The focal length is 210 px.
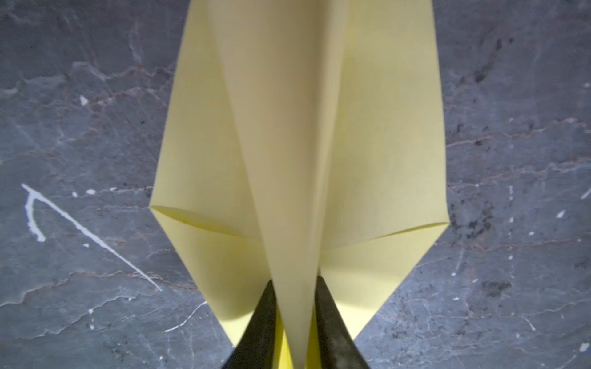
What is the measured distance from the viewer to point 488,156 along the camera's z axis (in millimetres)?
81

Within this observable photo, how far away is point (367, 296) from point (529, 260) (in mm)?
73

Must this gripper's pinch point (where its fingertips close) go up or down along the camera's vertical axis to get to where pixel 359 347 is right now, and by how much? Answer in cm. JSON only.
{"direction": "down", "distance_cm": 3.1}

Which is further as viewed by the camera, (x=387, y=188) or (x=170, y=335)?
(x=170, y=335)

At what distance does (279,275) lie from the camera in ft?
0.280

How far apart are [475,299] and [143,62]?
6.66 inches

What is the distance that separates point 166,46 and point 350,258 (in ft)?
0.343

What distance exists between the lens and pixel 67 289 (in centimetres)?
9.9

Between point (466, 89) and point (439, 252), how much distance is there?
0.063 metres

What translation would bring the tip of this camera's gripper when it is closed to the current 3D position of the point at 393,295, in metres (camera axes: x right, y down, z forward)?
(0.047, 0.002, 0.003)

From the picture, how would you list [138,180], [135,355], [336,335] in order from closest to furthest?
[336,335], [138,180], [135,355]

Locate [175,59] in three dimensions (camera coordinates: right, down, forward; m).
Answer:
(-0.043, -0.039, 0.074)

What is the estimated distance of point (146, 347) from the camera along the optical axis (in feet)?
0.350

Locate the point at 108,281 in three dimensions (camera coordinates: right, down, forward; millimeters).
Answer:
(-88, 47, 97)

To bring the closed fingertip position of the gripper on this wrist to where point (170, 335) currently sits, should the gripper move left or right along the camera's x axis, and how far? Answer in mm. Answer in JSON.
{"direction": "left", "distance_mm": 62}

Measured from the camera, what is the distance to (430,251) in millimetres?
91

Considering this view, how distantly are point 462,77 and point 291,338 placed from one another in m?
0.108

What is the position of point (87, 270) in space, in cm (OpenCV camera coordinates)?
(-9.6, 4.2, 9.6)

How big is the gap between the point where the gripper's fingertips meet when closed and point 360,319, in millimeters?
35

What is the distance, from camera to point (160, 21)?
0.071 m

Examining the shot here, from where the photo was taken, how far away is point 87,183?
0.281 ft

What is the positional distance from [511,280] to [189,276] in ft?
0.486

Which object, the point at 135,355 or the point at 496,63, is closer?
the point at 496,63

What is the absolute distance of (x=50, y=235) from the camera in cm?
9.2

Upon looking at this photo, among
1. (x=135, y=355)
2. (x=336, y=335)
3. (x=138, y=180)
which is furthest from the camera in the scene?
(x=135, y=355)

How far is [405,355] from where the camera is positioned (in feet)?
0.347
